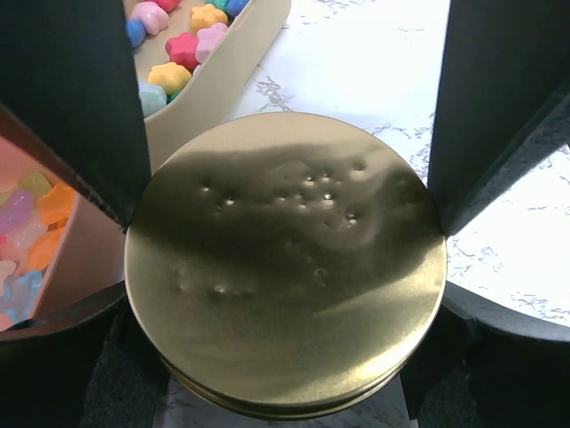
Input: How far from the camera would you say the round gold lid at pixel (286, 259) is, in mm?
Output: Roughly 85 millimetres.
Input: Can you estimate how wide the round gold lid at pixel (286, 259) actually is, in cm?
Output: I'd say 7.7 centimetres.
